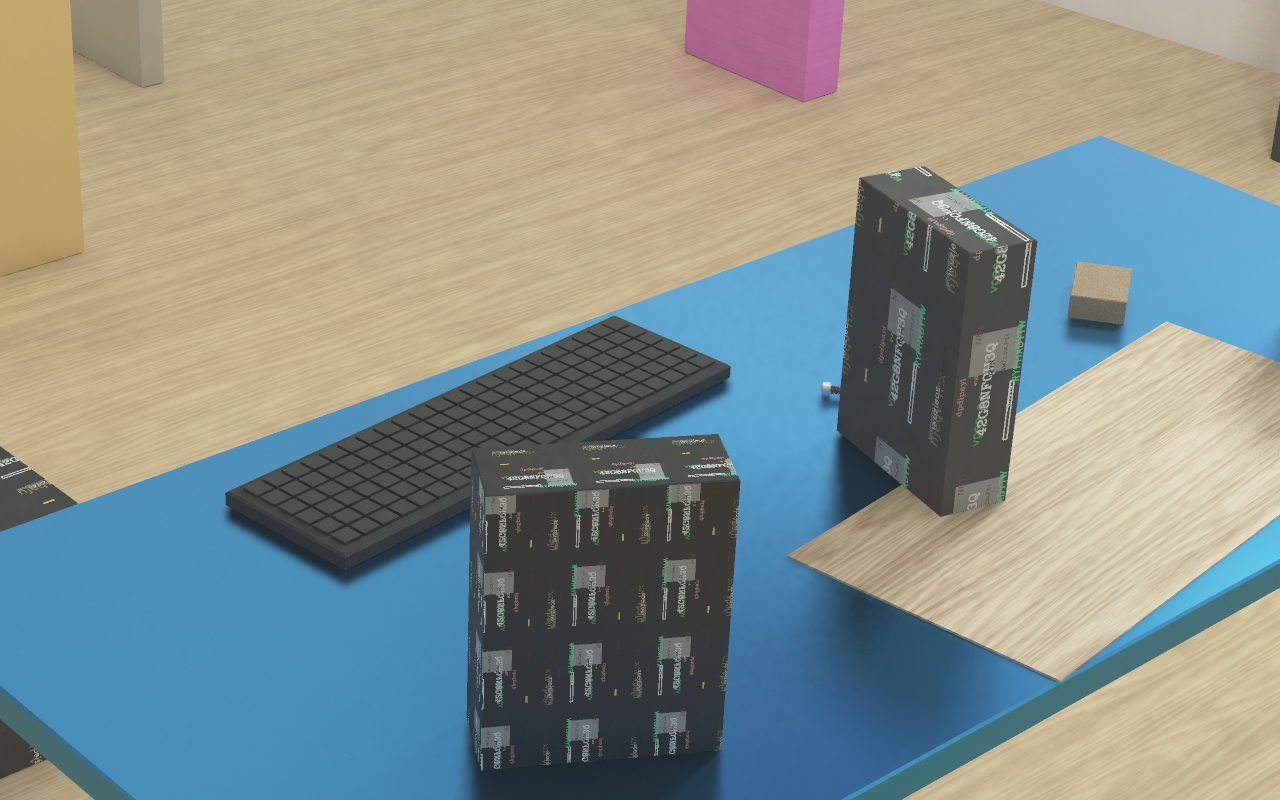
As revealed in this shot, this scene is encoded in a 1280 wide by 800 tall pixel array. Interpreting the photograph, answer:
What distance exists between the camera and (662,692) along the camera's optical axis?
1725 mm

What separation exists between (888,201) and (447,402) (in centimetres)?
38.9

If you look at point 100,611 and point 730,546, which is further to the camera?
point 100,611

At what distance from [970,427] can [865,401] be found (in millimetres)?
118

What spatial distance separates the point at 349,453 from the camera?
6.744ft

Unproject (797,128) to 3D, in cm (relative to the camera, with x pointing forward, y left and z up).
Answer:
(494.3, -29.0, 50.0)

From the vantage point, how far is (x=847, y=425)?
2132 millimetres

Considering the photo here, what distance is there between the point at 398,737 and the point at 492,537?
0.617 ft

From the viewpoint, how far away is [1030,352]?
2293mm

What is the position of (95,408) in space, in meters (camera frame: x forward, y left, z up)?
(3.875, 0.787, -0.012)

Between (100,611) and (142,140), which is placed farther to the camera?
(142,140)

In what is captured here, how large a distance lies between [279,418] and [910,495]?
6.406ft

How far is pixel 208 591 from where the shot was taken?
1.900 m

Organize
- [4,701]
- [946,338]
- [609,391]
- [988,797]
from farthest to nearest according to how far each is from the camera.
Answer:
[988,797] → [609,391] → [946,338] → [4,701]

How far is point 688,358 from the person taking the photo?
221.9cm

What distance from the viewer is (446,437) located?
2080 millimetres

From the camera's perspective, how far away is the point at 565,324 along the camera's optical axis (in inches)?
164.71

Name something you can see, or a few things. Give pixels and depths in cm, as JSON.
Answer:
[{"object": "box", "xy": [935, 338], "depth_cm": 199.3}]
